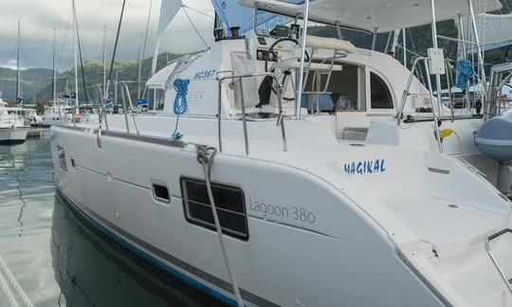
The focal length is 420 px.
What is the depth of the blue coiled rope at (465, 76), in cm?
438.3
